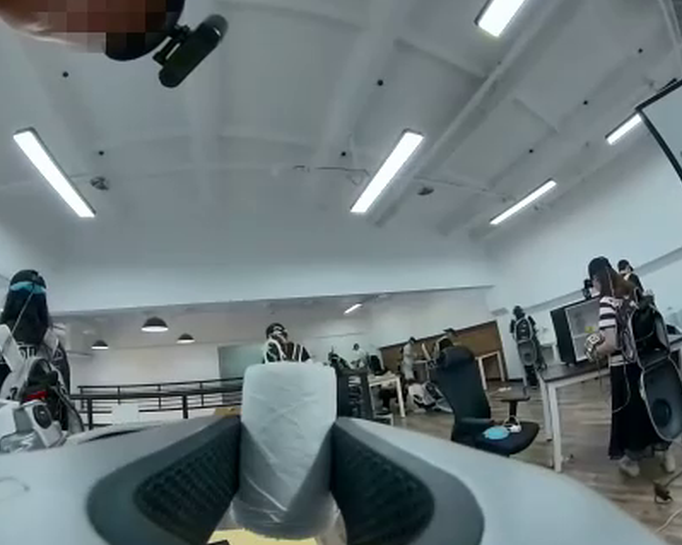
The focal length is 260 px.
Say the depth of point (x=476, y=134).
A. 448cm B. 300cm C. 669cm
B. 300cm
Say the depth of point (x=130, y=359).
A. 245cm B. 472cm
B. 472cm
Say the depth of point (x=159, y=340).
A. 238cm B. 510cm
B. 510cm
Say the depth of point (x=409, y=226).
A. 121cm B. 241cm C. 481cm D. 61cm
C. 481cm
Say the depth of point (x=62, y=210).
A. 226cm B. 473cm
A. 226cm
